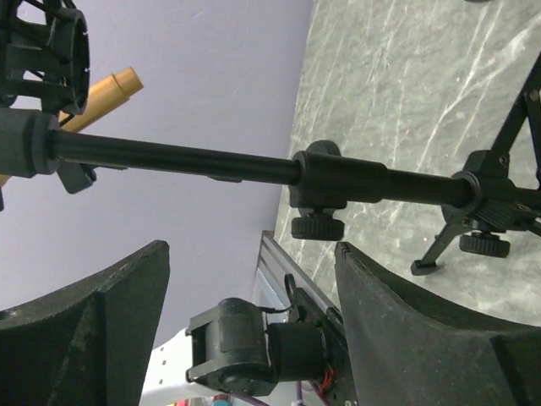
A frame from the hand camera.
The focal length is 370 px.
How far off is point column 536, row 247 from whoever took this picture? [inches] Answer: 8.3
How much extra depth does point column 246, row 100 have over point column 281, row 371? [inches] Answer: 9.6
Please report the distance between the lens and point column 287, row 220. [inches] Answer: 23.1
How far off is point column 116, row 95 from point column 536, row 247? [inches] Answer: 14.9
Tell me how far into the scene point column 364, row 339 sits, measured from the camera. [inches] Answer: 4.0
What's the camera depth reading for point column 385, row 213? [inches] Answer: 13.8
